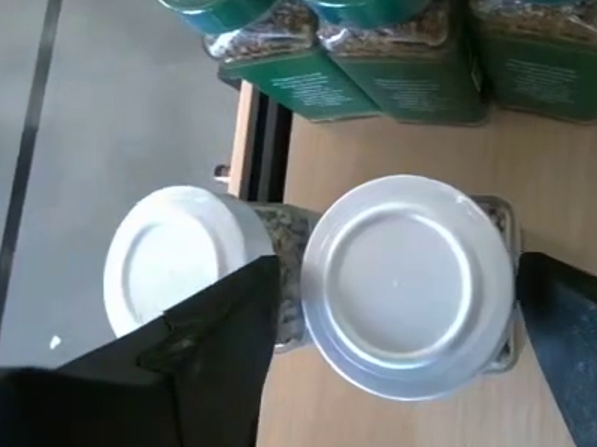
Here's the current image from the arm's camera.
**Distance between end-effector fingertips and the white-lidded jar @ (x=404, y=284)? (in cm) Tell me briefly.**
From the fingertips, the distance to the white-lidded jar @ (x=404, y=284) comes to 1.6 cm.

